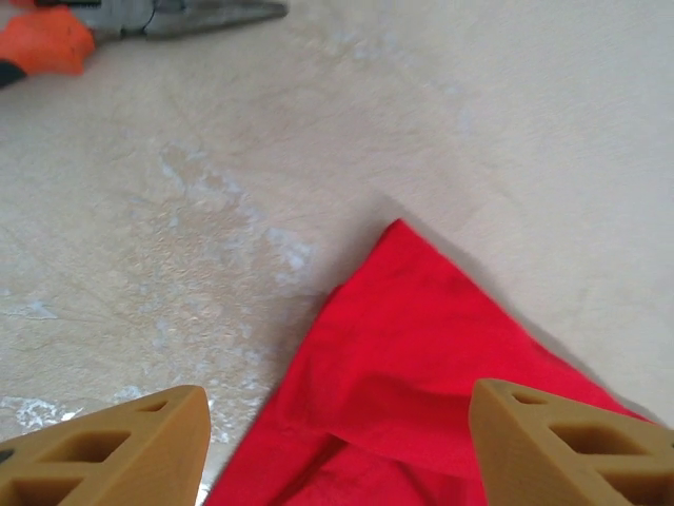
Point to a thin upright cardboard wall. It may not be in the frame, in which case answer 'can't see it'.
can't see it
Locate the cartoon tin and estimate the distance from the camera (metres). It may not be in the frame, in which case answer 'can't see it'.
can't see it
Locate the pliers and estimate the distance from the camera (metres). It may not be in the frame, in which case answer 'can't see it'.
(126, 19), 0.141 m
